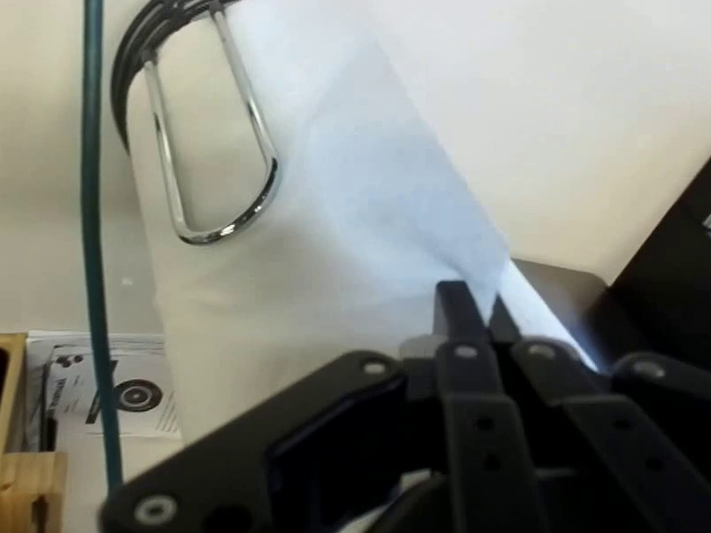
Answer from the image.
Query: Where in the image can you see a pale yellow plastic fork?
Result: No pale yellow plastic fork visible
Query: At which pixel can you see the wooden organizer, and how far away, in centimeters?
Result: (14, 366), 48.3 cm
